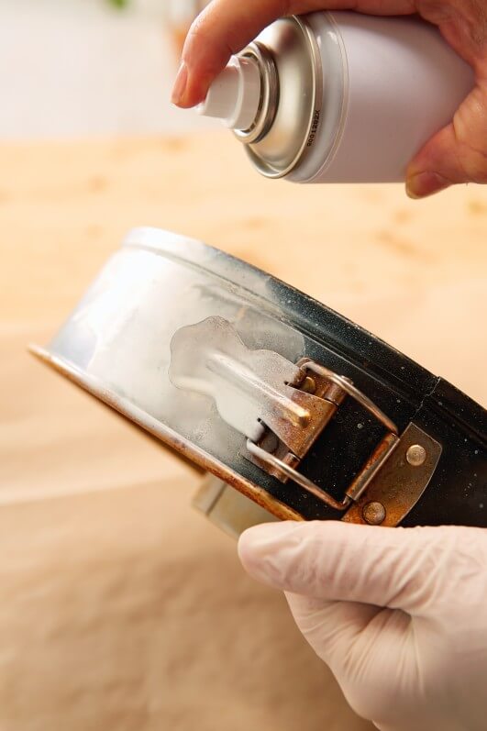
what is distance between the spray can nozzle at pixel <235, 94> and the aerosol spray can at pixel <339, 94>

0.030 m

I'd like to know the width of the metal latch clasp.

0.032 m

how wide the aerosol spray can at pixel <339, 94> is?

0.050 m

